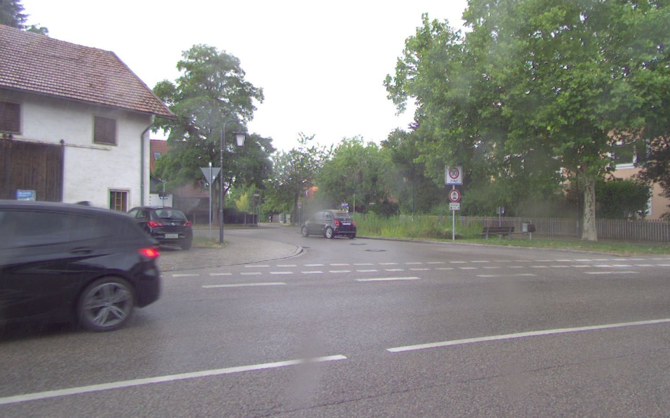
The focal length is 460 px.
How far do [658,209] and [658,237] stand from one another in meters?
1.93

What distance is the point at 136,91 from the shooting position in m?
19.4

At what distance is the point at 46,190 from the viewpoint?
53.1 ft

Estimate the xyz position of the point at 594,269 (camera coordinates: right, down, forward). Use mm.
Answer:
(6119, 1376, 11136)

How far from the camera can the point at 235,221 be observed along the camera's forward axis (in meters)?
44.5

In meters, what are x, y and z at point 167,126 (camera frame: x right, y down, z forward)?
(-13.76, -6.51, 36.91)

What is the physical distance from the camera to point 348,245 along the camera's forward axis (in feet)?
55.0

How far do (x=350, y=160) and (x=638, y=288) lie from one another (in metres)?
47.9

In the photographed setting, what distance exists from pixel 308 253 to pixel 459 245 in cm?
656

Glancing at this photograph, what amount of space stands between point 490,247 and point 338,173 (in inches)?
1554

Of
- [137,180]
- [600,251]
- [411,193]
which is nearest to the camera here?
[600,251]

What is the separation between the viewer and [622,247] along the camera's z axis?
16831 mm

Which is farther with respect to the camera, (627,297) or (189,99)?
(189,99)

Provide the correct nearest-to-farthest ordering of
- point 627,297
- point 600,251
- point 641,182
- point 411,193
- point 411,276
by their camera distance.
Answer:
point 627,297
point 411,276
point 600,251
point 641,182
point 411,193

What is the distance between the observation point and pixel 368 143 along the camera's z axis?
5555 centimetres

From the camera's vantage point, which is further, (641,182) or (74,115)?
(641,182)

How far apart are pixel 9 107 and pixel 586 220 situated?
892 inches

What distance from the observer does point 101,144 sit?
17751mm

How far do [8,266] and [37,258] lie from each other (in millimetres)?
256

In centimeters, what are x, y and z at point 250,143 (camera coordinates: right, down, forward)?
(-729, -538, 3899)

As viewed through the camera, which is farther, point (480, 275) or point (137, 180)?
point (137, 180)

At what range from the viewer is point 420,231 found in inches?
951

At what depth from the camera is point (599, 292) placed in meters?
8.24
